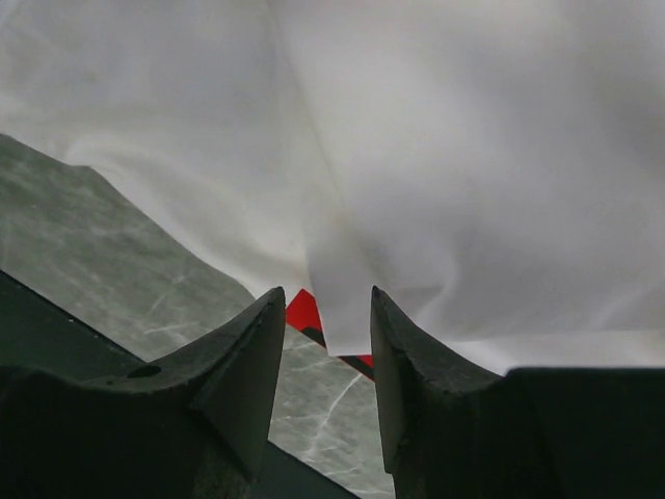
please estimate depth for pixel x=214, y=190 Answer: 18.3 cm
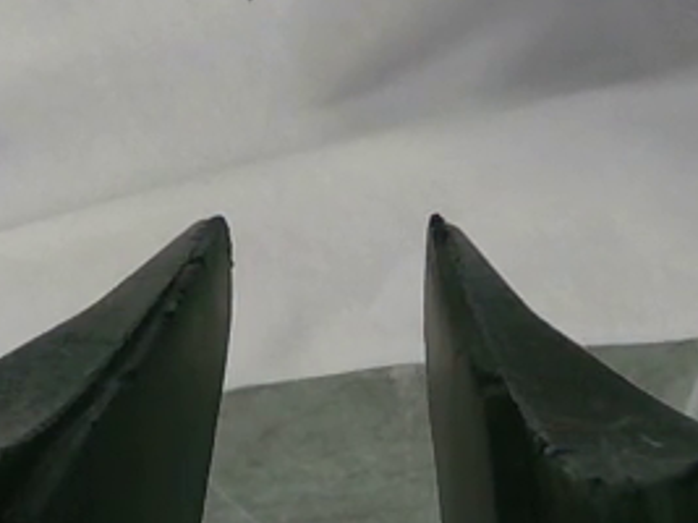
please estimate depth for pixel x=450, y=61 Answer: 17.1 cm
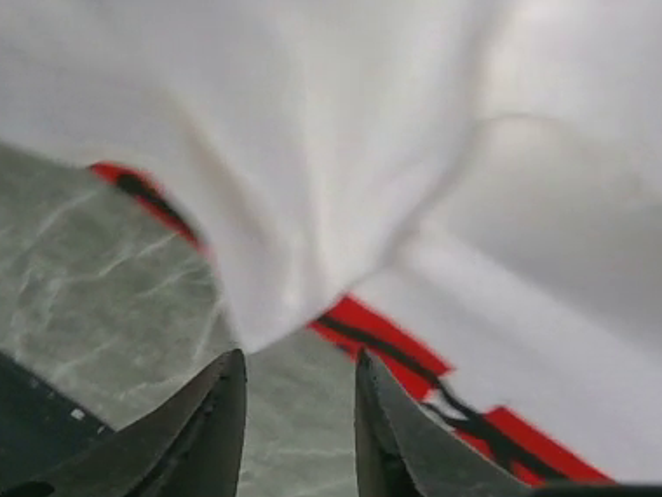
please estimate depth for pixel x=28, y=443 Answer: 34.8 cm
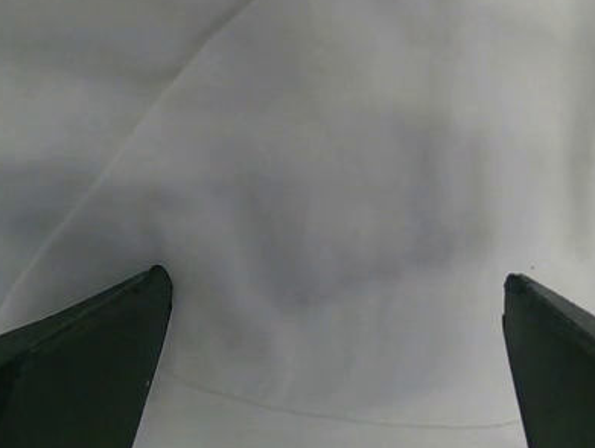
please estimate depth for pixel x=452, y=284 Answer: 19.7 cm
